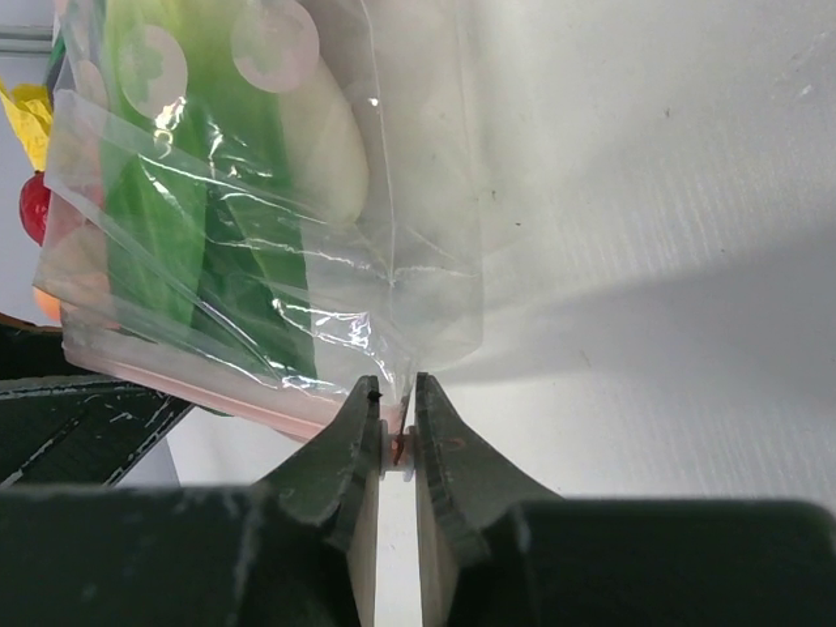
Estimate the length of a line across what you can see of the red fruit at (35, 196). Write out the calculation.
Actual size ≈ 5.6 cm
Opposite edges: (35, 171), (35, 241)
Apparent size = 241 - 171 = 70 px
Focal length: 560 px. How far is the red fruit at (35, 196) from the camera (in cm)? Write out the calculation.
Distance = focal length * actual size / apparent size = 560 * 5.6 / 70 = 44.8 cm
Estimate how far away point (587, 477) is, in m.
0.21
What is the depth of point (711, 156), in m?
0.15
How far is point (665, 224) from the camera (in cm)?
16.3
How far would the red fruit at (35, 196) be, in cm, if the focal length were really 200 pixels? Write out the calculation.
Distance = focal length * actual size / apparent size = 200 * 5.6 / 70 = 16.0 cm
